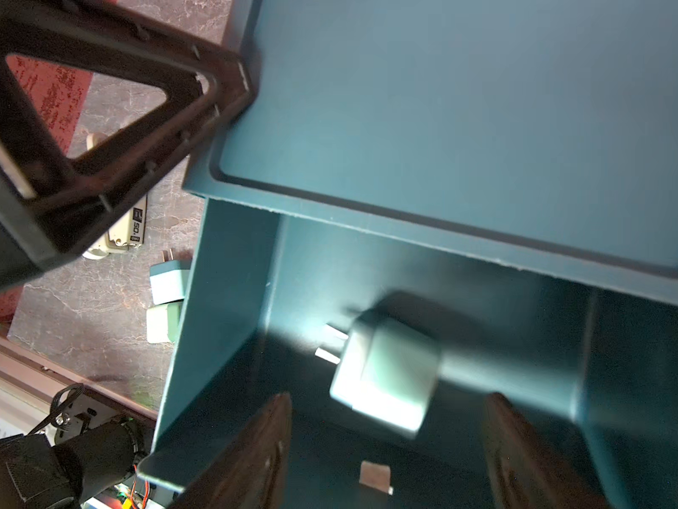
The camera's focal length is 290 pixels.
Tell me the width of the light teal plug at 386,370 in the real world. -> Roughly 4.6 cm
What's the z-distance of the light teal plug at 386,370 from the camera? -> Roughly 13.4 cm
